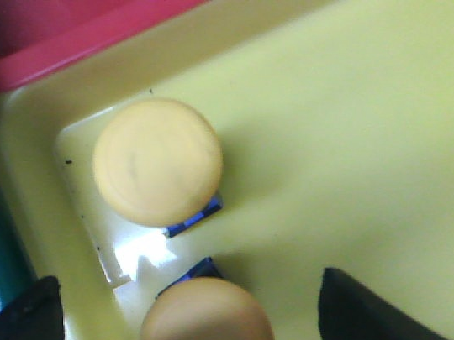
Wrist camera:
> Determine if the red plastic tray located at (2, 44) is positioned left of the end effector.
yes
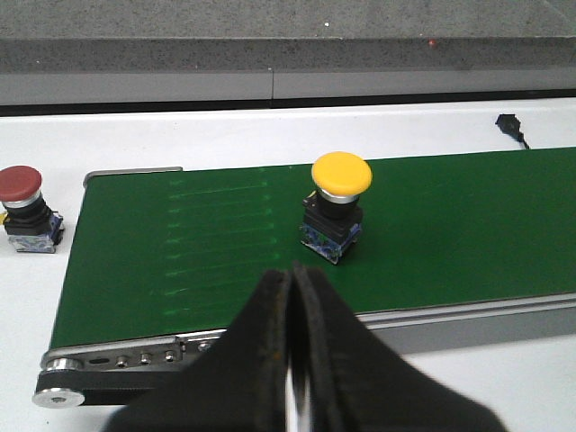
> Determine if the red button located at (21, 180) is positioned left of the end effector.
yes
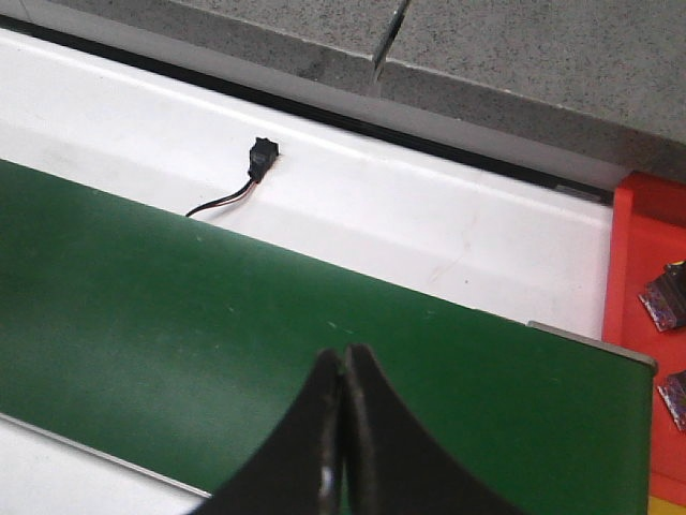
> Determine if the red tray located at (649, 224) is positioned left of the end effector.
no
